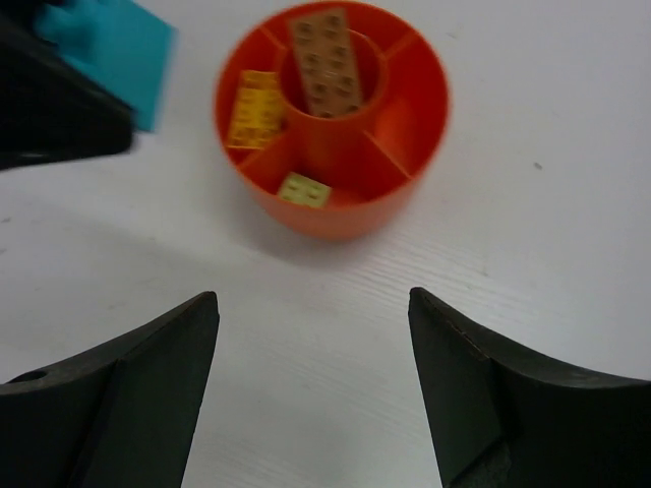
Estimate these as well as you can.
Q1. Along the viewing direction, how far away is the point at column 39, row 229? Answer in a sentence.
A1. The distance from the camera to the point at column 39, row 229 is 33.6 cm.

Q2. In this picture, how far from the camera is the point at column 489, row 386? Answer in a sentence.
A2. The point at column 489, row 386 lies at roughly 7.5 cm from the camera.

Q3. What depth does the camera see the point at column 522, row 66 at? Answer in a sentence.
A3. The point at column 522, row 66 is at a depth of 35.6 cm.

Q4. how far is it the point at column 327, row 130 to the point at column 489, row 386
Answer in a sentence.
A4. The straight-line distance between the point at column 327, row 130 and the point at column 489, row 386 is 18.1 cm.

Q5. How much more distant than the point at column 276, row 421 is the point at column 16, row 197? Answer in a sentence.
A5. The distance from the camera to the point at column 16, row 197 exceeds that to the point at column 276, row 421 by 5.0 cm.

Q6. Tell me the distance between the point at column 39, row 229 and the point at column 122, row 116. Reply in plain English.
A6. Straight-line distance, the point at column 39, row 229 to the point at column 122, row 116: 30.3 cm.

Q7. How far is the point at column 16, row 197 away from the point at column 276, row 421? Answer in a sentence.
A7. The point at column 16, row 197 and the point at column 276, row 421 are 29.1 cm apart.

